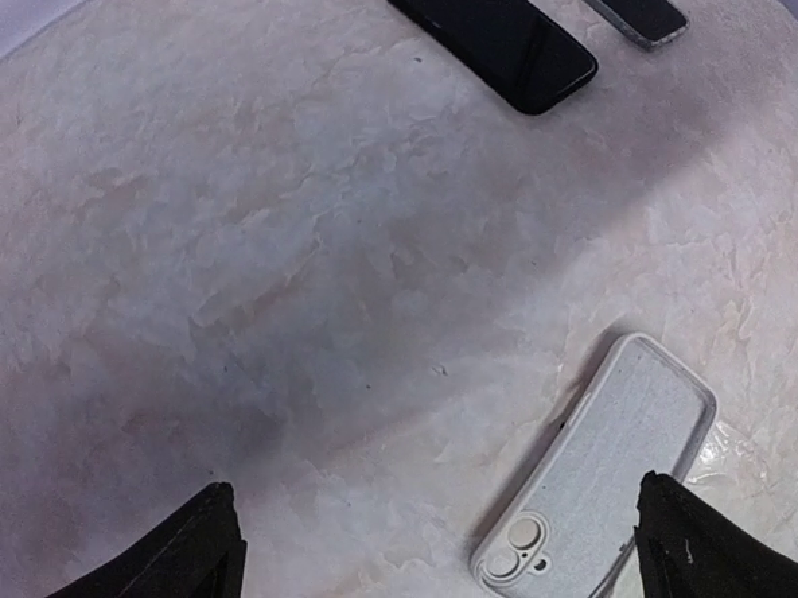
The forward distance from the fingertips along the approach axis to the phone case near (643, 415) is 10.9 cm.
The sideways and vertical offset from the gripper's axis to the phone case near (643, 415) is 11.1 cm to the right and 7.9 cm down.
